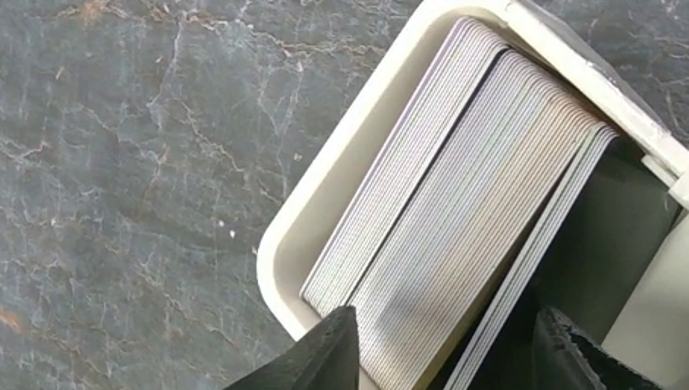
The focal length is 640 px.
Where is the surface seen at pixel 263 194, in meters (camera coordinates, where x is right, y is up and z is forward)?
(-0.030, 0.000, 0.258)

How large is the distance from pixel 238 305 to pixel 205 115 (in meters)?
0.080

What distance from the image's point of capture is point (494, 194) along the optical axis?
134 millimetres

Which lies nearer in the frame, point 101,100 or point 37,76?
point 101,100

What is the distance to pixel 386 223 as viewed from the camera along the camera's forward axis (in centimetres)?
15.2

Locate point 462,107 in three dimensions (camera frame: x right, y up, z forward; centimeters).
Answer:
(2.6, 1.9, 13.9)

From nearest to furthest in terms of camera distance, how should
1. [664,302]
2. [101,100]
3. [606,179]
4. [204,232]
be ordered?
[606,179] < [664,302] < [204,232] < [101,100]

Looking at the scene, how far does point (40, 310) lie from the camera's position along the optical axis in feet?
1.139

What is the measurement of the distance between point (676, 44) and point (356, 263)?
0.107 metres

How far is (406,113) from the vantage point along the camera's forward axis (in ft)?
0.485

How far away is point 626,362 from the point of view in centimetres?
16.5

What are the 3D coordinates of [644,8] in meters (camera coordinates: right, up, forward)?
(0.085, 0.054, 0.173)

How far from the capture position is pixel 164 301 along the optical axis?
292 mm

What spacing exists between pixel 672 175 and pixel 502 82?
1.58 inches

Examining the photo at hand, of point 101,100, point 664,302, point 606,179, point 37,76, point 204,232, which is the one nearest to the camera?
point 606,179

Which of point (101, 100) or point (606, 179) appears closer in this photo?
point (606, 179)

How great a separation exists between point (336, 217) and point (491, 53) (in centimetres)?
6.0

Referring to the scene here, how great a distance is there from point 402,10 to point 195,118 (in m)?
0.105

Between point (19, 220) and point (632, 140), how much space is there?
12.80 inches

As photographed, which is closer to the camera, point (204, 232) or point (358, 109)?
point (358, 109)

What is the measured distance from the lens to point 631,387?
87 millimetres

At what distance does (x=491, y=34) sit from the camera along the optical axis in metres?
0.136

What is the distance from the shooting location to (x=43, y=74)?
0.346 metres
